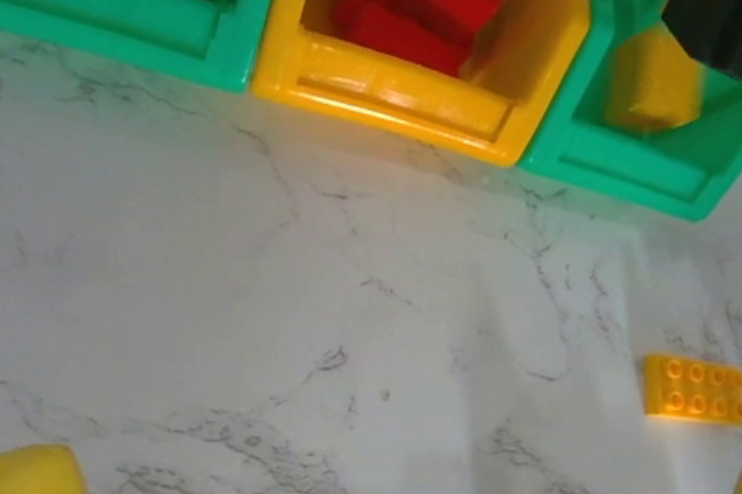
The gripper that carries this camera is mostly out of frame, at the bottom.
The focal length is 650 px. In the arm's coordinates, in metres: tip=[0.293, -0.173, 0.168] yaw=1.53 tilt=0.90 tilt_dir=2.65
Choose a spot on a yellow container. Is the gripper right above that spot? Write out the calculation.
Yellow container: pixel (482, 112)
Where the gripper would land: (199, 466)
Error right in the picture ≈ 0.094 m
Error up in the picture ≈ 0.144 m
Picture right, in the arm's axes = (cos(yaw), sin(yaw)) = (cos(1.53), sin(1.53)) = (0.041, 0.999)
Picture up, in the arm's axes = (-sin(yaw), cos(yaw)) = (-0.999, 0.041)
Move = error right × picture right + error up × picture up = 0.094 × (0.041, 0.999) + 0.144 × (-0.999, 0.041) = (-0.140, 0.100) m
New position = tip + move = (0.293, -0.173) + (-0.140, 0.100) = (0.153, -0.073) m
Distance to move = √((-0.140)² + 0.100²) = 0.172 m
Lined up (within 0.02 m)? 0.172 ≥ 0.02, so no
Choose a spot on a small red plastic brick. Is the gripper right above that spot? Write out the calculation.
Small red plastic brick: pixel (376, 28)
Where the gripper would land: (199, 466)
Error right in the picture ≈ 0.049 m
Error up in the picture ≈ 0.176 m
Picture right, in the arm's axes = (cos(yaw), sin(yaw)) = (cos(1.53), sin(1.53)) = (0.041, 0.999)
Picture up, in the arm's axes = (-sin(yaw), cos(yaw)) = (-0.999, 0.041)
Move = error right × picture right + error up × picture up = 0.049 × (0.041, 0.999) + 0.176 × (-0.999, 0.041) = (-0.174, 0.056) m
New position = tip + move = (0.293, -0.173) + (-0.174, 0.056) = (0.119, -0.117) m
Distance to move = √((-0.174)² + 0.056²) = 0.183 m
Lined up (within 0.02 m)? 0.183 ≥ 0.02, so no
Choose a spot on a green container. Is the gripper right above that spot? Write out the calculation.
Green container: pixel (676, 170)
Where the gripper would land: (199, 466)
Error right in the picture ≈ 0.205 m
Error up in the picture ≈ 0.141 m
Picture right, in the arm's axes = (cos(yaw), sin(yaw)) = (cos(1.53), sin(1.53)) = (0.041, 0.999)
Picture up, in the arm's axes = (-sin(yaw), cos(yaw)) = (-0.999, 0.041)
Move = error right × picture right + error up × picture up = 0.205 × (0.041, 0.999) + 0.141 × (-0.999, 0.041) = (-0.132, 0.211) m
New position = tip + move = (0.293, -0.173) + (-0.132, 0.211) = (0.161, 0.038) m
Distance to move = √((-0.132)² + 0.211²) = 0.249 m
Lined up (within 0.02 m)? 0.249 ≥ 0.02, so no
